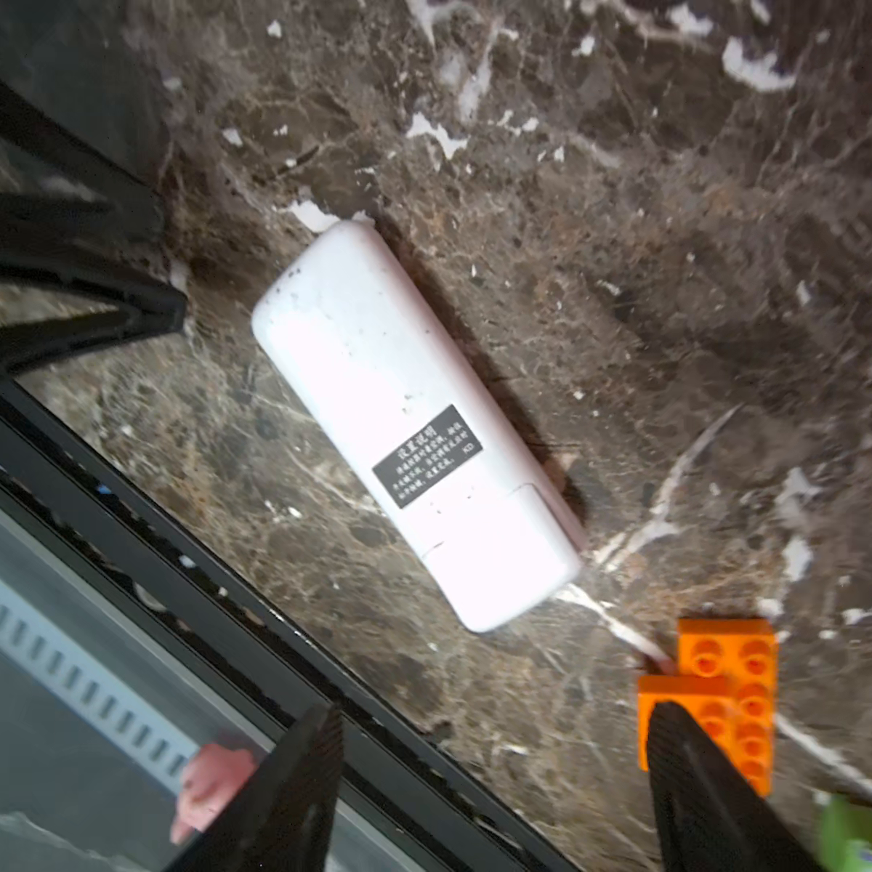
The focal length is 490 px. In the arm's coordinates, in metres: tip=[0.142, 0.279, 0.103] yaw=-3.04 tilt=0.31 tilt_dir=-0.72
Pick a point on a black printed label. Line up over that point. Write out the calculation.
Black printed label: at (446, 443)
Where the gripper would land: (533, 555)
Error right in the image ≈ -0.030 m
Error up in the image ≈ 0.035 m
Image right, in the arm's axes = (cos(yaw), sin(yaw)) = (cos(-3.04), sin(-3.04)) = (-0.995, -0.101)
Image up, in the arm's axes = (-sin(yaw), cos(yaw)) = (0.101, -0.995)
Move = error right × image right + error up × image up = -0.030 × (-0.995, -0.101) + 0.035 × (0.101, -0.995) = (0.033, -0.032) m
New position = tip + move = (0.142, 0.279) + (0.033, -0.032) = (0.175, 0.247) m
Distance to move = √(0.033² + (-0.032)²) = 0.046 m
Lined up to begin with (within 0.02 m)? 0.046 ≥ 0.02, so no
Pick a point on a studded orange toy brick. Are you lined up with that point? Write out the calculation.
Studded orange toy brick: at (722, 649)
Where the gripper would land: (533, 555)
Error right in the image ≈ 0.067 m
Error up in the image ≈ -0.032 m
Image right, in the arm's axes = (cos(yaw), sin(yaw)) = (cos(-3.04), sin(-3.04)) = (-0.995, -0.101)
Image up, in the arm's axes = (-sin(yaw), cos(yaw)) = (0.101, -0.995)
Move = error right × image right + error up × image up = 0.067 × (-0.995, -0.101) + (-0.032) × (0.101, -0.995) = (-0.070, 0.025) m
New position = tip + move = (0.142, 0.279) + (-0.070, 0.025) = (0.072, 0.304) m
Distance to move = √((-0.070)² + 0.025²) = 0.074 m
Lined up (within 0.02 m)? 0.074 ≥ 0.02, so no
